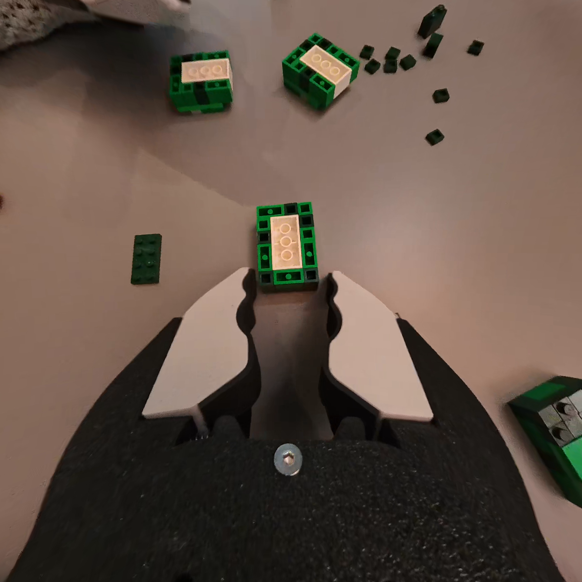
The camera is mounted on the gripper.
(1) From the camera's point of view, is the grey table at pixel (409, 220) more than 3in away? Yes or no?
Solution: yes
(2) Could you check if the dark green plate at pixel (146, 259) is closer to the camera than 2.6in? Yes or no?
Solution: no
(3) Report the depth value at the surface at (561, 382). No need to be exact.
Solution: 5in
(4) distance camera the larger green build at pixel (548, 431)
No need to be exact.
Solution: 4in
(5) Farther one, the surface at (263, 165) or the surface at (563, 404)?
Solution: the surface at (263, 165)
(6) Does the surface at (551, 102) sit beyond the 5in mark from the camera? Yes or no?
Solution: yes
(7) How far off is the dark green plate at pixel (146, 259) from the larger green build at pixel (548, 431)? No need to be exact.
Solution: 9in
